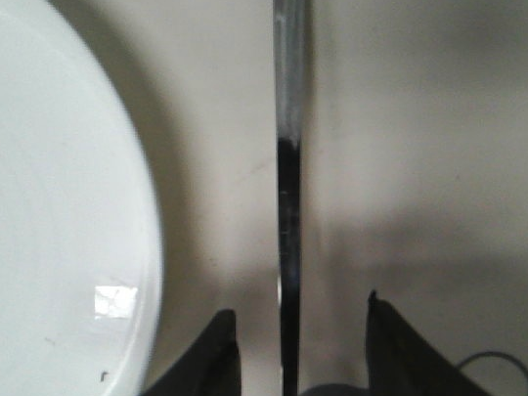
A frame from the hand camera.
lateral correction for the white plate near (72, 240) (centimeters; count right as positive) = -7.2
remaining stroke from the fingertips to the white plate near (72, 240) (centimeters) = 3.9
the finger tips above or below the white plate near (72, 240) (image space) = below
